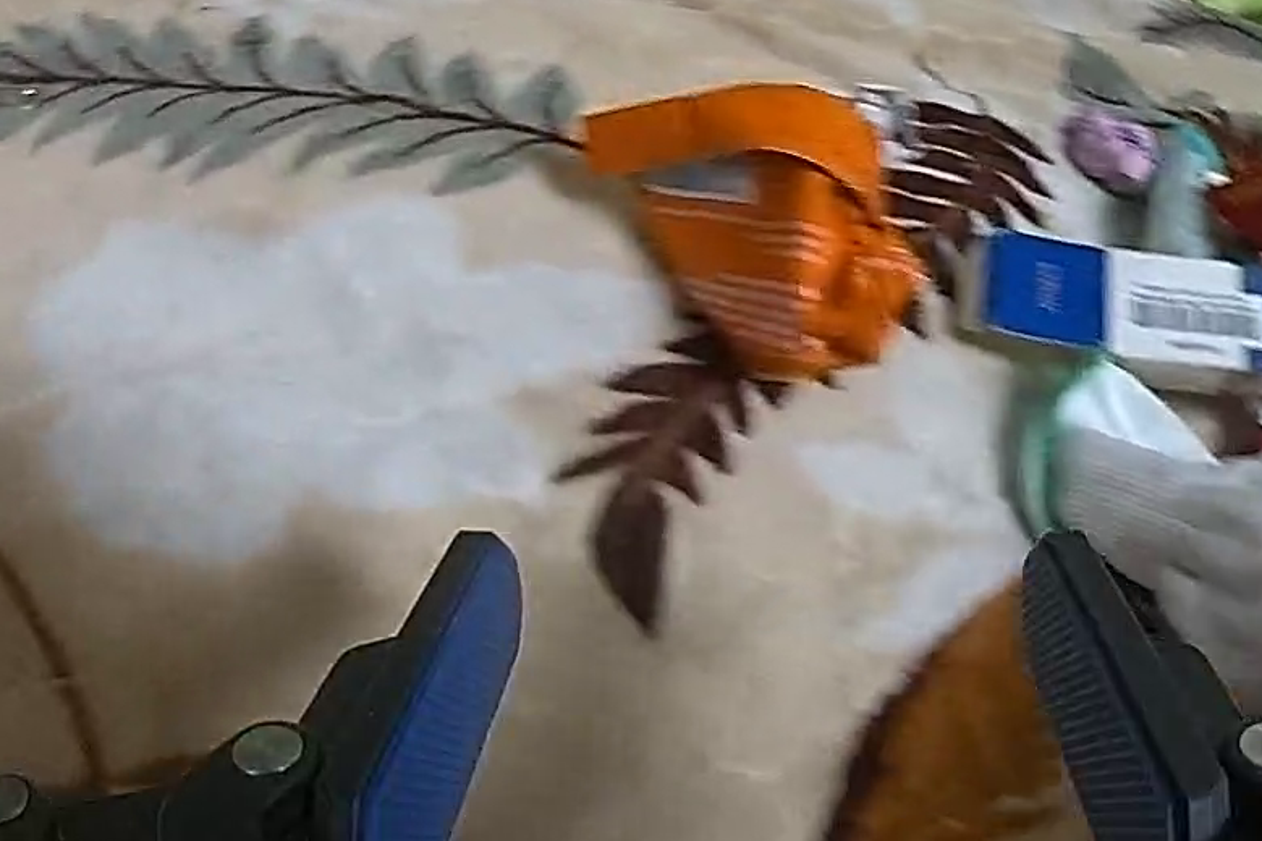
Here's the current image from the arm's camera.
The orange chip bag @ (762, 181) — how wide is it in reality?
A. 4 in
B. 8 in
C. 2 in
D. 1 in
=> C. 2 in
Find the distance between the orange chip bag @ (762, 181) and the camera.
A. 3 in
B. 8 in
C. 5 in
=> B. 8 in
